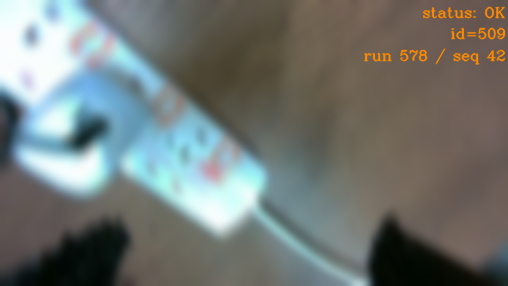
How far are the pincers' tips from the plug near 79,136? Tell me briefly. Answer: My estimate: 3.9 in.
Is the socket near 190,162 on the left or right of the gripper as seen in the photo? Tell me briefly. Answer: Left, that's it.
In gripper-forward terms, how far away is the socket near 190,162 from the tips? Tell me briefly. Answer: The socket near 190,162: 3.5 in.
